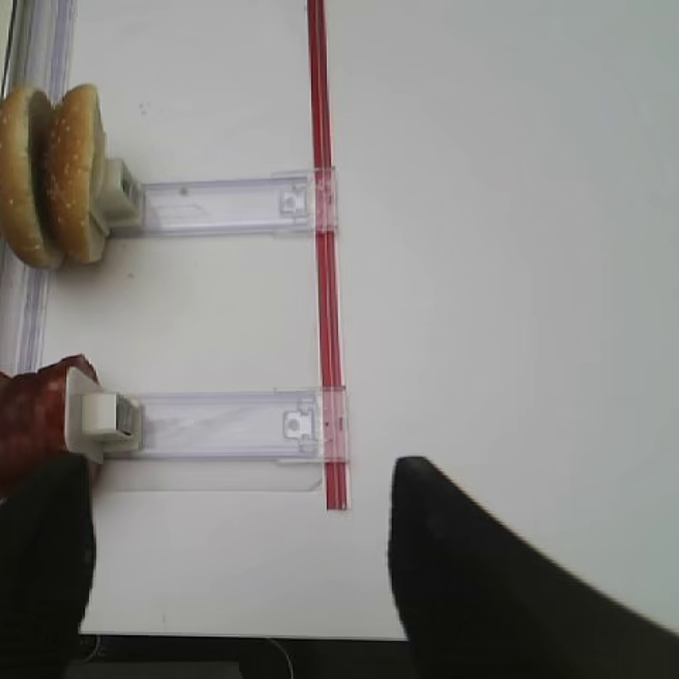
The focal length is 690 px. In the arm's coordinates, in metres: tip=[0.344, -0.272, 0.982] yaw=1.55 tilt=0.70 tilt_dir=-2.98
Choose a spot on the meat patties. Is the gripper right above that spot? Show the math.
Meat patties: at (0, 432)
Where the gripper would land: (309, 530)
Offset right in the image ≈ -0.134 m
Offset up in the image ≈ 0.040 m
Image right, in the arm's axes = (cos(yaw), sin(yaw)) = (cos(1.55), sin(1.55)) = (0.021, 1.000)
Image up, in the arm's axes = (-sin(yaw), cos(yaw)) = (-1.000, 0.021)
Move = offset right × image right + offset up × image up = -0.134 × (0.021, 1.000) + 0.040 × (-1.000, 0.021) = (-0.043, -0.133) m
Target = tip + move = (0.344, -0.272) + (-0.043, -0.133) = (0.301, -0.405) m
Length of the move = √((-0.043)² + (-0.133)²) = 0.140 m
Lined up (within 0.02 m)? 0.140 ≥ 0.02, so no
